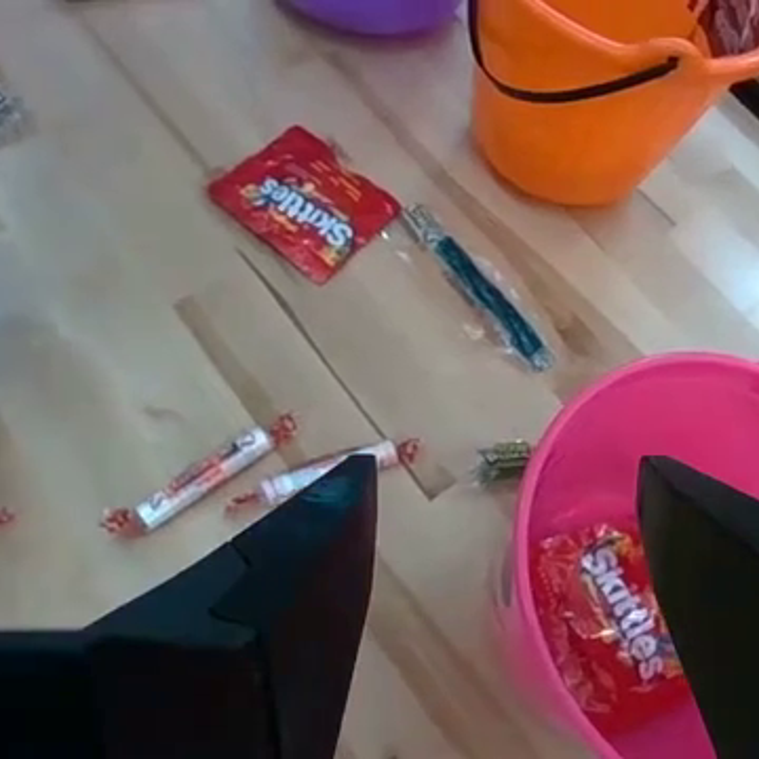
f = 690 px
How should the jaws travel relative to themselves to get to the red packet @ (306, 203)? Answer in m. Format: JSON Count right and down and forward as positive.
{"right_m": -0.10, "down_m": -0.01, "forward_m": 0.29}

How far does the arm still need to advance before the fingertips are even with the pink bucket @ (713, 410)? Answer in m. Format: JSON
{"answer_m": 0.14}

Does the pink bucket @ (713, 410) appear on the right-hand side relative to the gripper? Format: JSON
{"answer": true}

